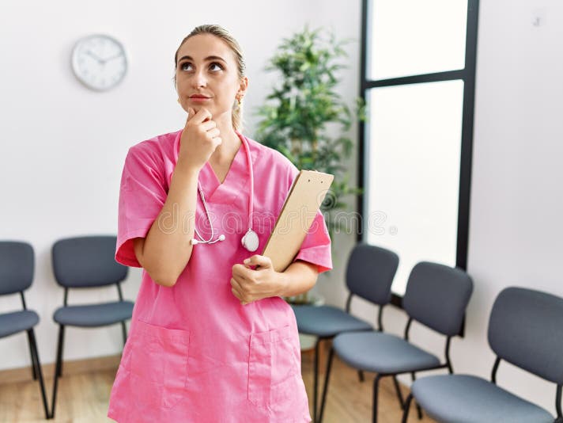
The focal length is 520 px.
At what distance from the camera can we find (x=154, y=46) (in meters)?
3.10

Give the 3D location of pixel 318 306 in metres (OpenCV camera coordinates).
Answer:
(0.21, 0.54, 2.95)

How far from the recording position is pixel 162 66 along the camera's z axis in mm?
3129

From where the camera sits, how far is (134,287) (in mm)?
3224

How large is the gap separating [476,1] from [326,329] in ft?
5.49

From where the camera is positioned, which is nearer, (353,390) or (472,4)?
(472,4)

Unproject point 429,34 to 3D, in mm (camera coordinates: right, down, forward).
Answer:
(771, -919, 2709)

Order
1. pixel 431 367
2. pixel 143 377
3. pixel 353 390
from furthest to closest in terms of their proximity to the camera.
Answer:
pixel 353 390 → pixel 431 367 → pixel 143 377

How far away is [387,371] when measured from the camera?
2.18 meters

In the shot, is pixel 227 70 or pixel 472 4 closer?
pixel 227 70

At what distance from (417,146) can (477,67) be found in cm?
59

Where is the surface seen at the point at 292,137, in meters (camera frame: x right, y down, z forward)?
(0.07, -0.44, 3.06)

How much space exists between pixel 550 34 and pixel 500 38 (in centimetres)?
26

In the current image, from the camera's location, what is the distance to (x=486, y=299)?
92.3 inches

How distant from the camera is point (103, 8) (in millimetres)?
2961

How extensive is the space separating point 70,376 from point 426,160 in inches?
94.4

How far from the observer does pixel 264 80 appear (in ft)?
11.1

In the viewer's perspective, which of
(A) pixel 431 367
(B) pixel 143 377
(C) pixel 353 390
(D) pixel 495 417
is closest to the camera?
(B) pixel 143 377

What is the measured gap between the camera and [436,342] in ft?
8.65

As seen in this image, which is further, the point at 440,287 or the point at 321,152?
the point at 321,152

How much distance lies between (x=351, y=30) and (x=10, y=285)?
250 centimetres

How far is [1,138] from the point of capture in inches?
112

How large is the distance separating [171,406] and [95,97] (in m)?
2.41
